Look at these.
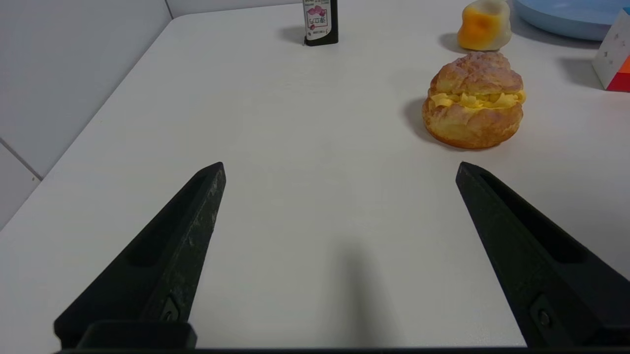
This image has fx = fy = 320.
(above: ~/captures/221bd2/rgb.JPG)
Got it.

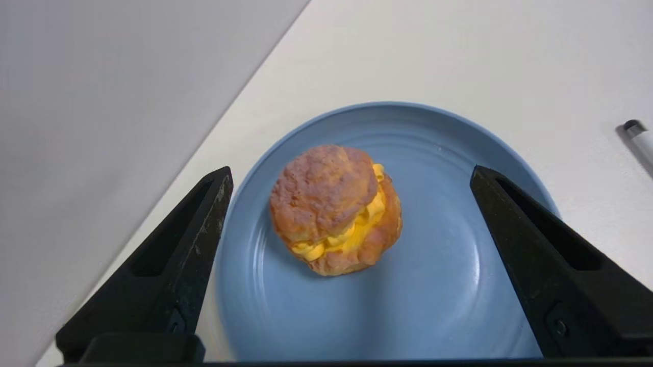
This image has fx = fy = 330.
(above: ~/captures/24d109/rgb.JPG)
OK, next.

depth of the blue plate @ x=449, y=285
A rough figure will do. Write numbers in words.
Eight inches

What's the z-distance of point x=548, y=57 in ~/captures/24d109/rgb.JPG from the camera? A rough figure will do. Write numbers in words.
Nine inches

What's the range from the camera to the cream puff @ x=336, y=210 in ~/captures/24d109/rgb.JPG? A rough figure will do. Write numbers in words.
Seven inches

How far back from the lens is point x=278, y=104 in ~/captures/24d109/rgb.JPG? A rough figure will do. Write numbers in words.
Eleven inches

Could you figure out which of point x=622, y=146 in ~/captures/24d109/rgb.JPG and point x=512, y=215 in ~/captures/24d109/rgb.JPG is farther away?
Point x=622, y=146 in ~/captures/24d109/rgb.JPG

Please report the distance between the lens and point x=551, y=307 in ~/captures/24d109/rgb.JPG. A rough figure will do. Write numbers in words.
Three inches

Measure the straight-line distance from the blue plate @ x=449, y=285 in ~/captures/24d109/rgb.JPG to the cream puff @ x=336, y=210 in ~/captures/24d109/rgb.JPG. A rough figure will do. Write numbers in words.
Three inches

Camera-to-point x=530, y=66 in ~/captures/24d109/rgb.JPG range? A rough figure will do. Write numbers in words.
Nine inches

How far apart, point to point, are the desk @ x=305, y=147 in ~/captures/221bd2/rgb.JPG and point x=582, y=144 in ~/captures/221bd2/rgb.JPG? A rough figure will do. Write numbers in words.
Nine inches

